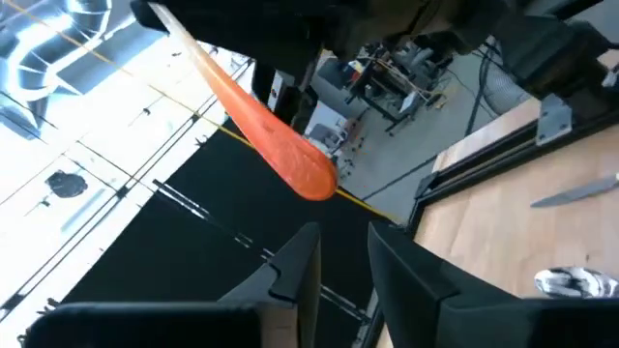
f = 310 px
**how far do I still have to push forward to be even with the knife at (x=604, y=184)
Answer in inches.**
Approx. 9.6 in.

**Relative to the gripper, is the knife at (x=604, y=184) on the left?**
No.

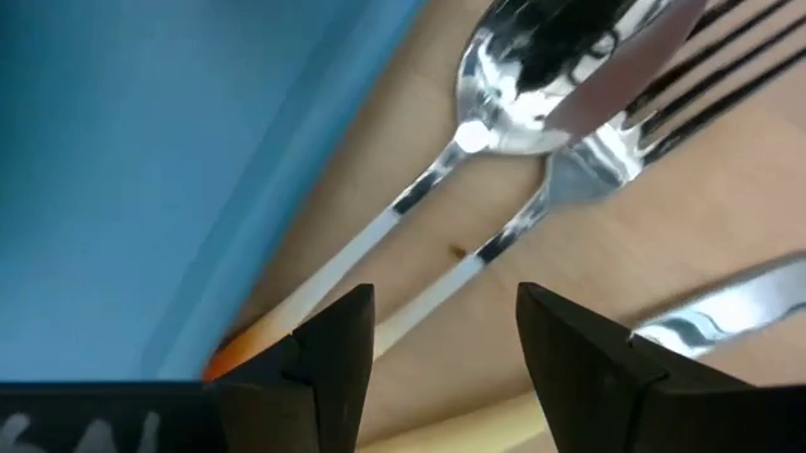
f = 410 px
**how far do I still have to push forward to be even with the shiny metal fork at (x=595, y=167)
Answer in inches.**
Approx. 0.6 in.

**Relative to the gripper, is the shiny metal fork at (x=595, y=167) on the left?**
No.

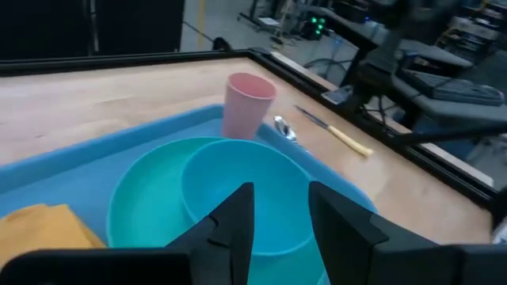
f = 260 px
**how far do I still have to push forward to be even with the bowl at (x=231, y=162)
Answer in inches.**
Approx. 7.4 in.

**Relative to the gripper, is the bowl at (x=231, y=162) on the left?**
Yes.

